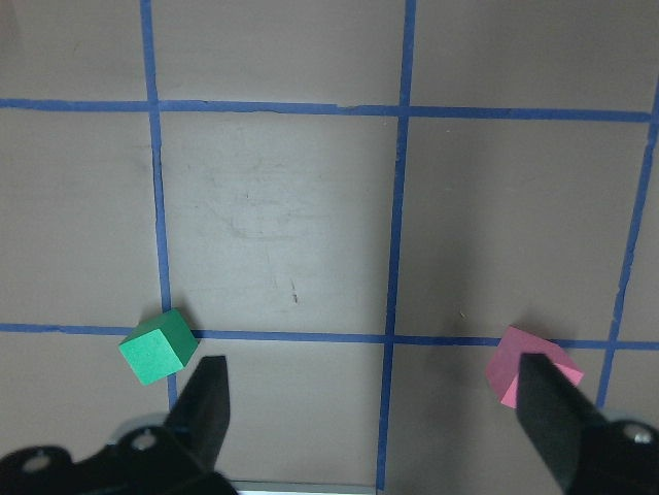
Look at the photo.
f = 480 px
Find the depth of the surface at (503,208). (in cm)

48.0 cm

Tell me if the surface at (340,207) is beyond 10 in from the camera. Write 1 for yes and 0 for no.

1

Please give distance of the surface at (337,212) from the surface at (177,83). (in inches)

7.7 in

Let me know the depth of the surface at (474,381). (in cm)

53.0 cm

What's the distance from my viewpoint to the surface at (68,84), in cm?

45.4 cm

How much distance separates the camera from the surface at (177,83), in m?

0.452 m

